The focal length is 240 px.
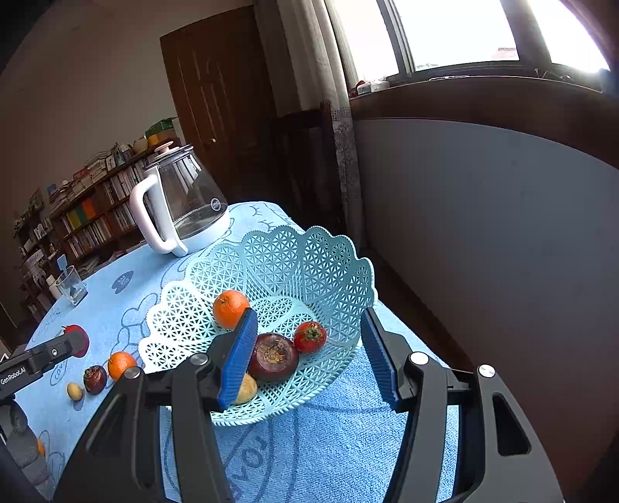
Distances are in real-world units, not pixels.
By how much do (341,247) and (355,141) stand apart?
949 mm

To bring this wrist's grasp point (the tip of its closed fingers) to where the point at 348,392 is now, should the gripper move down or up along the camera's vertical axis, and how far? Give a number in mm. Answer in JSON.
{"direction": "down", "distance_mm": 63}

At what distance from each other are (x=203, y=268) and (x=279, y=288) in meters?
0.092

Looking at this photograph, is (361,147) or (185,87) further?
(185,87)

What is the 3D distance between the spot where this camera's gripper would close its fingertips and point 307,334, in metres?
0.051

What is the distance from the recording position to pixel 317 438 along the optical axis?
0.121 metres

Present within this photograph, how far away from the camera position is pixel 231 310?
0.689 feet

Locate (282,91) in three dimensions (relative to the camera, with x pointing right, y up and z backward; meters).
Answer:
(-0.159, 1.045, -1.274)

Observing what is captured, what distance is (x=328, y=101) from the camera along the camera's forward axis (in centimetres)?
89.6

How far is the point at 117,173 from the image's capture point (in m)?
1.403

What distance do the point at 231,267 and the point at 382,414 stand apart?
22.0 centimetres

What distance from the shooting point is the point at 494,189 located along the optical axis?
0.396 meters

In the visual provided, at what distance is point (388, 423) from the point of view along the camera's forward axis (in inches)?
4.64

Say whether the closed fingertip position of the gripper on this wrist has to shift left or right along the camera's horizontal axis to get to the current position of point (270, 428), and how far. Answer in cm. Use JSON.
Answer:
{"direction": "left", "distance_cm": 2.7}

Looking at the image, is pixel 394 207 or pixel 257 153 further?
pixel 257 153

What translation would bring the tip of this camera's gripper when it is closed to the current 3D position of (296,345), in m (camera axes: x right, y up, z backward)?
(-0.009, -0.036, -0.047)

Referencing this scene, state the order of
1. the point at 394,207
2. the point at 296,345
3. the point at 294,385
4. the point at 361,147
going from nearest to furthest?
the point at 294,385
the point at 296,345
the point at 394,207
the point at 361,147

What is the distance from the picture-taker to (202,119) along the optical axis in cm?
155.2

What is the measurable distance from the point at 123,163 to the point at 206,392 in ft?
6.772

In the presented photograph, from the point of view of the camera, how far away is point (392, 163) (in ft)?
2.636

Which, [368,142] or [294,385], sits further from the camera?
[368,142]

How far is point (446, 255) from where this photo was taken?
2.156ft

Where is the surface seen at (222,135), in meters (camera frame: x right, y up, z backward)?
(-0.677, 0.946, -1.661)

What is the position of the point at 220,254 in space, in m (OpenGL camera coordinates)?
(-0.101, -0.001, -0.267)

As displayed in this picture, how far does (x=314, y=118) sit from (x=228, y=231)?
0.857 meters

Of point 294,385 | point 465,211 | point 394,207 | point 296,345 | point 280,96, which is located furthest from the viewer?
point 280,96

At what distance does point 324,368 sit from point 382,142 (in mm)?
876
